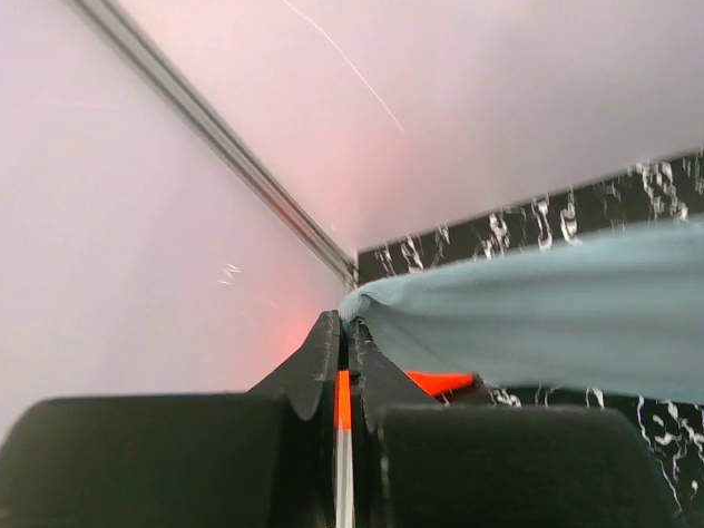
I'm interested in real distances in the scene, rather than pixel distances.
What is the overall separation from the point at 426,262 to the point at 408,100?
294mm

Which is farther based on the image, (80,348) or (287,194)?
(287,194)

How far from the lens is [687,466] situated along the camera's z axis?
0.031 meters

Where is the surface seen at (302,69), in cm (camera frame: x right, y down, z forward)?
(-6.3, -24.6, 54.9)

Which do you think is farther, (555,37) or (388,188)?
(388,188)

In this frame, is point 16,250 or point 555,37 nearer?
point 16,250

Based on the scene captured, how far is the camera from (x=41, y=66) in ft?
1.319

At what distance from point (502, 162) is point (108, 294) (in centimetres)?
56.8

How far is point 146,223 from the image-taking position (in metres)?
0.466

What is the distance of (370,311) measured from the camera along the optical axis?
0.139m

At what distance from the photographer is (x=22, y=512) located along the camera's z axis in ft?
0.093

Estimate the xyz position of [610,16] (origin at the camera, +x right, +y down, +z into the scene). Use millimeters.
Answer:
(296, -283, 494)

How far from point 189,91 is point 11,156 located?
251 mm

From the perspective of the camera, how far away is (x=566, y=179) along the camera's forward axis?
2.304 ft

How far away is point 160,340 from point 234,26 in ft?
1.199

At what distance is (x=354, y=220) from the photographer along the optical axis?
31.14 inches

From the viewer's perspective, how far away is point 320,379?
0.086 m

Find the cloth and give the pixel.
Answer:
(551, 320)
